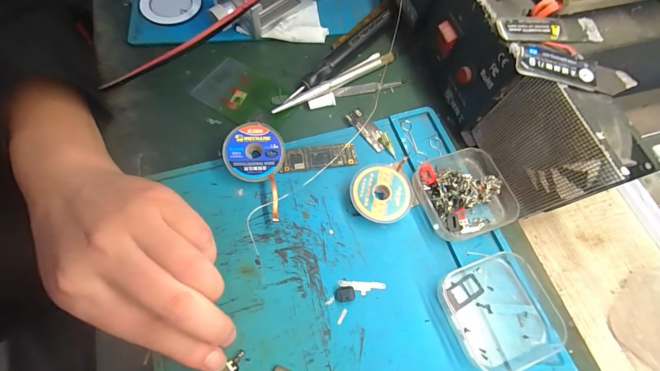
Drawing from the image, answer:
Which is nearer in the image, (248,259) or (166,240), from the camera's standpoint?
(166,240)

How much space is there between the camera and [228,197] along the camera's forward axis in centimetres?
22.9

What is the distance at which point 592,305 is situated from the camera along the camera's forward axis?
22.3 centimetres

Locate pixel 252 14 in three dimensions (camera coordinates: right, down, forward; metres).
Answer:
(-0.069, -0.152, 0.266)

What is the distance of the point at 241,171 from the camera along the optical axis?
22.7cm

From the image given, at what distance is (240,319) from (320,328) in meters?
0.05

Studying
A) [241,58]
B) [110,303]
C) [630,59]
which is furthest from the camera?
[241,58]

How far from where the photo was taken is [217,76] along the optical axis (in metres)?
0.27

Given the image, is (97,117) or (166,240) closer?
(166,240)

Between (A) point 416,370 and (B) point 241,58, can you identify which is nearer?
(A) point 416,370

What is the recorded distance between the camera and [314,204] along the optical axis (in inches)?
9.15

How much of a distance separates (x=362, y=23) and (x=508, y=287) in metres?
0.26

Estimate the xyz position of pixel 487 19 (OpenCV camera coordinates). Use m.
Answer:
(0.102, -0.108, 0.201)

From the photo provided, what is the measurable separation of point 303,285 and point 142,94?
21.4cm

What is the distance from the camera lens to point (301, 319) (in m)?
0.20

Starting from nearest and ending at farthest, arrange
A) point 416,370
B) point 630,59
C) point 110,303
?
point 110,303
point 416,370
point 630,59

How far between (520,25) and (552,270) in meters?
0.17

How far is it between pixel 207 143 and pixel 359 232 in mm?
142

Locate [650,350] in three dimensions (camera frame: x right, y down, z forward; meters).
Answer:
(0.213, 0.110, 0.213)

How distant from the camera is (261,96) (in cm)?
26.6

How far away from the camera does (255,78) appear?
0.906 ft

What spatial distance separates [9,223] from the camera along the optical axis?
221 millimetres

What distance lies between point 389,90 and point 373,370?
22.3 centimetres
